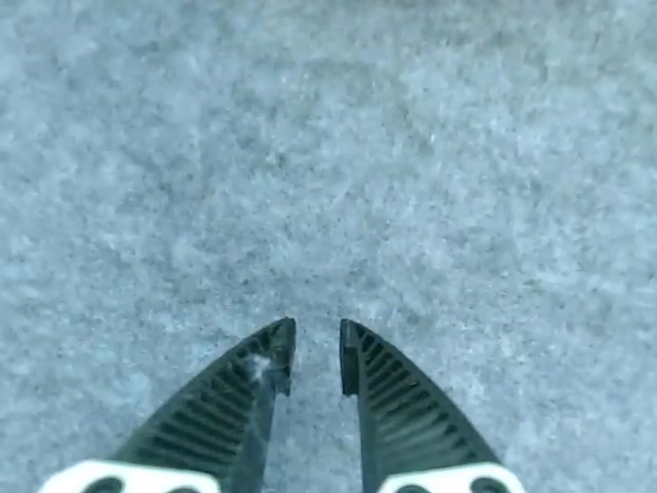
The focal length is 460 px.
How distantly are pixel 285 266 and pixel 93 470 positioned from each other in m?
0.074

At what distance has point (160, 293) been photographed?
0.138 metres

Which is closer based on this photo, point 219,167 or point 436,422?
point 436,422

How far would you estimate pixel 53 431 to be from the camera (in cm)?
13.5

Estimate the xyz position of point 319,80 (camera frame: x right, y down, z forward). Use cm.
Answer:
(-0.6, -5.2, 14.4)

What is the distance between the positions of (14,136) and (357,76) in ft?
0.362

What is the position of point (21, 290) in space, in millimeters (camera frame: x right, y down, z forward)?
(-97, 13, 141)

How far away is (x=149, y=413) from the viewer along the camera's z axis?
0.135m

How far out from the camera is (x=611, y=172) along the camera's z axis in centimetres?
13.6

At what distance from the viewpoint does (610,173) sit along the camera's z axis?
0.136 meters

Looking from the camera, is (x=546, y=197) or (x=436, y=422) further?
(x=546, y=197)

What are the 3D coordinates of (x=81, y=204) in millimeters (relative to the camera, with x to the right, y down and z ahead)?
(-79, -13, 143)

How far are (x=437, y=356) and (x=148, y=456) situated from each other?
3.16 inches

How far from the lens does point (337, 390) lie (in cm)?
13.3

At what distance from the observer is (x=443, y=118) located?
14.0 cm

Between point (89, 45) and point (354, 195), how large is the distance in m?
0.099

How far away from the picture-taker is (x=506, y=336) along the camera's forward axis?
132 millimetres

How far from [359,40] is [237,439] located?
11.8 centimetres

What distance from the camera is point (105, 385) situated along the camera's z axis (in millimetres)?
136

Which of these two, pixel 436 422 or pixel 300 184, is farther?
pixel 300 184
